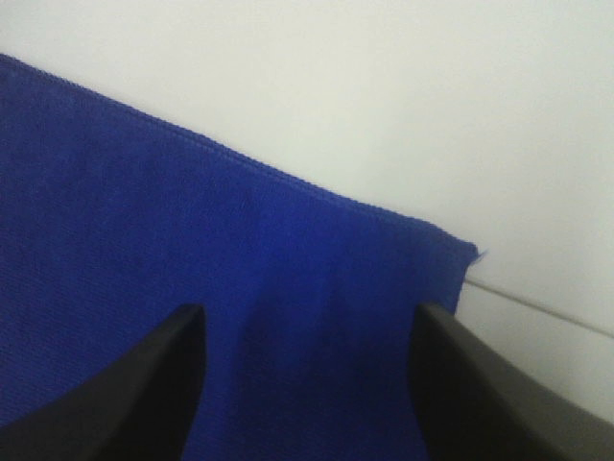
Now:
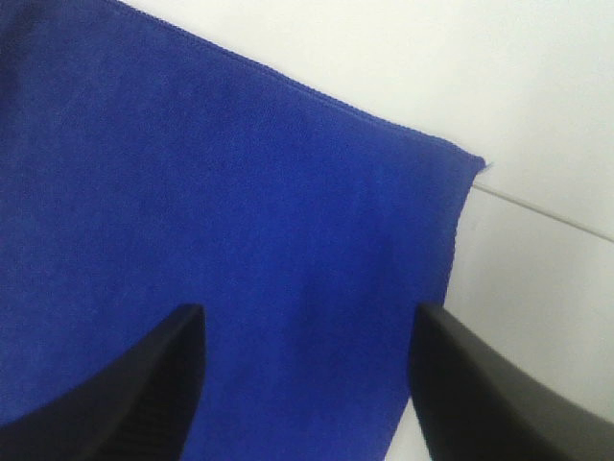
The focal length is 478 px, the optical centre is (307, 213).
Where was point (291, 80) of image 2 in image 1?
[232, 151]
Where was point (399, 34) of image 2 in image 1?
[363, 99]
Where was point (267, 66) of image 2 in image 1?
[202, 136]
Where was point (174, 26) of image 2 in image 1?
[86, 88]
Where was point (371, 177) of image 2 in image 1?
[336, 271]
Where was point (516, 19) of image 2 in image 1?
[495, 84]
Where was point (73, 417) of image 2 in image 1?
on the gripper
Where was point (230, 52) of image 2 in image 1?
[156, 118]
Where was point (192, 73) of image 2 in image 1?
[105, 143]
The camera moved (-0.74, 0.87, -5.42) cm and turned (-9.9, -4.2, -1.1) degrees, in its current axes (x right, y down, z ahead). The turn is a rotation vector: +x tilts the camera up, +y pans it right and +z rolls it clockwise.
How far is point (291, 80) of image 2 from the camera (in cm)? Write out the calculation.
Match in image 1: (232, 151)
Lens distortion: small
With the camera's turn undone = (232, 151) rotated by (9.9, 4.2, 1.1) degrees = (267, 64)
Shift in x = 267 - 291 = -24 px
Pixels from centre = 267 - 307 = -40 px
Depth = (focal length * move right - pixels from centre * move ahead) / shift = (478 * (-0.74) - (-40) * (-5.42)) / (-24) = (-353.72 - 216.8) / (-24) = -570.52 / (-24) = 23.8 cm
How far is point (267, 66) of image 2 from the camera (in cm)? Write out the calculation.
Match in image 1: (202, 136)
Lens distortion: small
With the camera's turn undone = (202, 136) rotated by (9.9, 4.2, 1.1) degrees = (237, 48)
Shift in x = 237 - 267 = -30 px
Pixels from centre = 237 - 307 = -70 px
Depth = (focal length * move right - pixels from centre * move ahead) / shift = (478 * (-0.74) - (-70) * (-5.42)) / (-30) = (-353.72 - 379.4) / (-30) = -733.12 / (-30) = 24.4 cm
